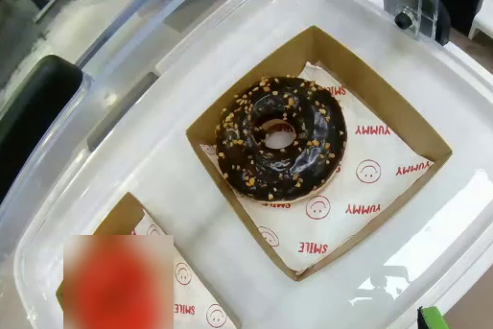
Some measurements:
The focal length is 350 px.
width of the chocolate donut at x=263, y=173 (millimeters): 87
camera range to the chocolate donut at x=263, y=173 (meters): 0.223
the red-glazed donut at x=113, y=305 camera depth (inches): 9.7
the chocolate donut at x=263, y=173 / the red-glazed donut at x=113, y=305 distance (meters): 0.158
